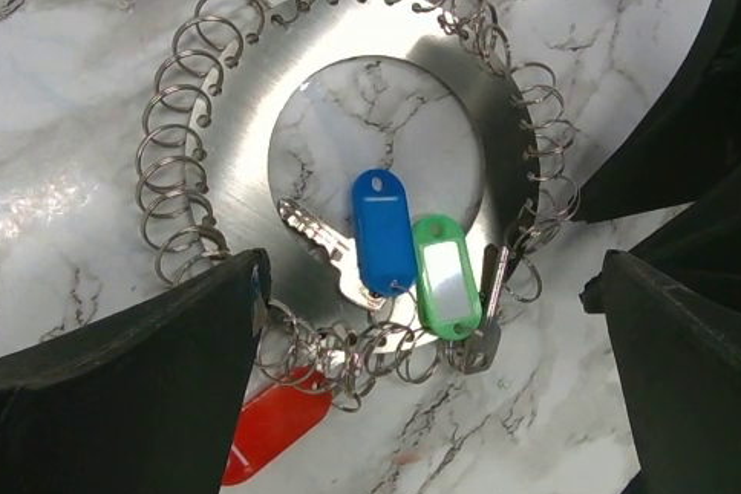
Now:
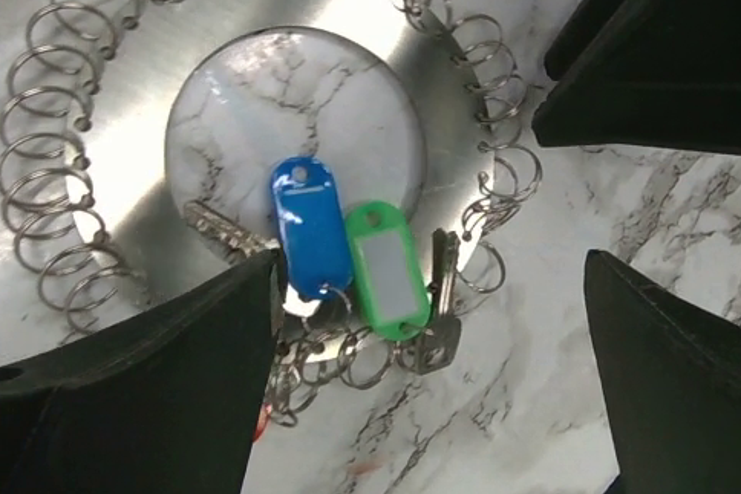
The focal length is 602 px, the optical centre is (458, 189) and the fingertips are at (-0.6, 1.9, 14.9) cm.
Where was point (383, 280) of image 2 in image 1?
[442, 284]
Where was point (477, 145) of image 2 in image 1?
[525, 174]
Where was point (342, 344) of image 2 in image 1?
[401, 340]
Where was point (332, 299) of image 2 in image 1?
[396, 297]
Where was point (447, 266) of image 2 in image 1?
[496, 278]
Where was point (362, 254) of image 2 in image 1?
[425, 259]
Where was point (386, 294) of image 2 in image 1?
[444, 297]
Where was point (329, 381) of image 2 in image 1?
[386, 374]
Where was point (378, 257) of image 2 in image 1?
[439, 263]
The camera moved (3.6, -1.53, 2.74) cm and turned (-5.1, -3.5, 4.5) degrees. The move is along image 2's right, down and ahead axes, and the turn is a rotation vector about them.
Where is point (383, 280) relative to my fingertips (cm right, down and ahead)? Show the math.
Same point in image 1: (442, 284)
Lens distortion: small
Corrected for the turn = (442, 284) rotated by (5.1, 3.5, -4.5) degrees = (484, 229)
Disparity in x = 484 - 383 = 101 px
Pixels from centre = 484 - 458 = 26 px
Depth = (focal length × move right - pixels from centre × move ahead) / disparity = (602 × 3.6 - 26 × 2.74) / 101 = (2167.2 - 71.24) / 101 = 2095.96 / 101 = 20.8 cm
Right of the camera = (x - centre x) × depth / focal length = (383 - 458) × 20.8 / 602 = -2.6 cm
Down from the camera = (y - centre y) × depth / focal length = (280 - 189) × 20.8 / 602 = 3.1 cm
Offset = (right, down, depth) - fingertips = (-2.6, 3.1, 20.8) - (-0.6, 1.9, 14.9) = (-2.0, 1.2, 5.9) cm
Between the fingers? no
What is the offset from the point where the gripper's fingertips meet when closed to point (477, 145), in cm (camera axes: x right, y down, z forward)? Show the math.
Same point in image 1: (525, 174)
Lens distortion: small
Corrected for the turn = (525, 174) rotated by (5.1, 3.5, -4.5) degrees = (560, 113)
Disparity in x = 560 - 477 = 83 px
Pixels from centre = 560 - 458 = 102 px
Depth = (focal length × move right - pixels from centre × move ahead) / disparity = (602 × 3.6 - 102 × 2.74) / 83 = (2167.2 - 279.48) / 83 = 1887.72 / 83 = 22.7 cm
Right of the camera = (x - centre x) × depth / focal length = (477 - 458) × 22.7 / 602 = 0.7 cm
Down from the camera = (y - centre y) × depth / focal length = (145 - 189) × 22.7 / 602 = -1.7 cm
Offset = (right, down, depth) - fingertips = (0.7, -1.7, 22.7) - (-0.6, 1.9, 14.9) = (1.3, -3.6, 7.8) cm
Between the fingers? no
